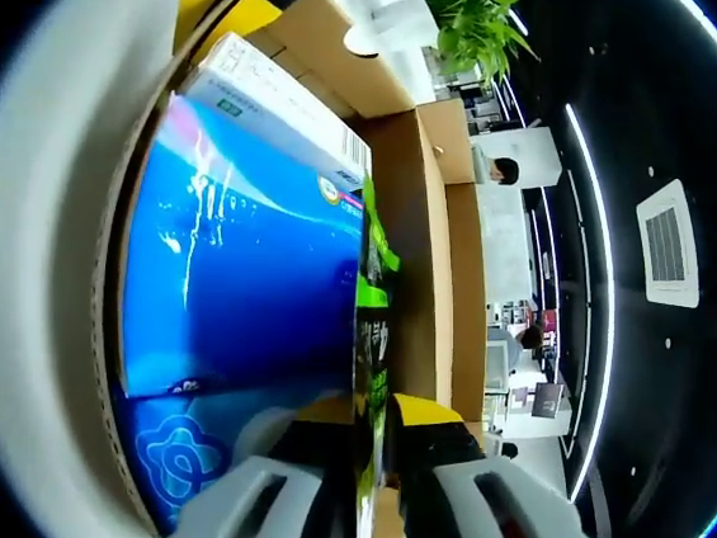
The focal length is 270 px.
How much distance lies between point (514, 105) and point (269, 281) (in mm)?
6122

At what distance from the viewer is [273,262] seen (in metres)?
0.095

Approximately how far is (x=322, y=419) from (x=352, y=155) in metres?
0.130

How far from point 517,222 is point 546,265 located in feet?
13.826

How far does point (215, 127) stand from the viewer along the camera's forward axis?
2.99 inches

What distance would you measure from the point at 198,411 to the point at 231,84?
0.372ft

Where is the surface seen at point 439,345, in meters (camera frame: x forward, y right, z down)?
(0.164, 0.053, 0.050)

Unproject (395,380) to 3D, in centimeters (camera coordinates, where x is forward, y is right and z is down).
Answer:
(15.5, 2.3, 6.9)

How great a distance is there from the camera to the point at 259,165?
0.306ft

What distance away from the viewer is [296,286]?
10.4 centimetres

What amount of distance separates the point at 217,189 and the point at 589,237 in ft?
15.389

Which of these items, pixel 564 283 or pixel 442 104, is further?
pixel 564 283

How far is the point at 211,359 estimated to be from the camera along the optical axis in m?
0.071

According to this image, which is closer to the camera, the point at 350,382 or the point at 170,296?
the point at 170,296

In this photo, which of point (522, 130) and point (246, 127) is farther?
point (522, 130)

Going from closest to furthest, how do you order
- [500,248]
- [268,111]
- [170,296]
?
[170,296], [268,111], [500,248]

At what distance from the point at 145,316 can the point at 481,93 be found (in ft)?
21.447

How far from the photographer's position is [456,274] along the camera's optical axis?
0.297 metres

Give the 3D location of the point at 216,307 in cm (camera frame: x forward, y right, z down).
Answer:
(7.5, -4.5, 1.2)

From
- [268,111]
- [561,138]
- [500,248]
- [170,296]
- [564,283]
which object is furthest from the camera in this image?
[564,283]

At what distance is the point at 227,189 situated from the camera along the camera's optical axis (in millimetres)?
80

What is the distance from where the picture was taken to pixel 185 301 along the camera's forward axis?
0.215 feet

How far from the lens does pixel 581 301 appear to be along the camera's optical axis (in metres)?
3.303
